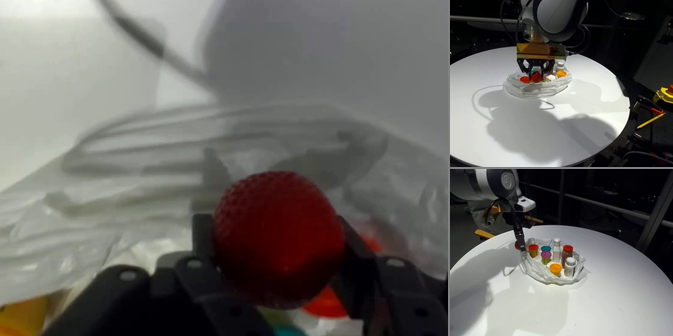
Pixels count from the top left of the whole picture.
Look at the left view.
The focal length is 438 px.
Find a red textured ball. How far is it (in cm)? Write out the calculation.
Pixel: (277, 235)
Opposite edges: (214, 246), (344, 244)
Span in the image = √((344 − 214)² + (246 − 244)²) = 130 px
Real span ≈ 4.3 cm
Distance = focal length × real span ÷ span in the image = 438 × 4.3 ÷ 130 = 14.5 cm
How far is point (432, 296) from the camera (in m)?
0.103
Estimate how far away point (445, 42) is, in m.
0.222
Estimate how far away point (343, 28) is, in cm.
21.7
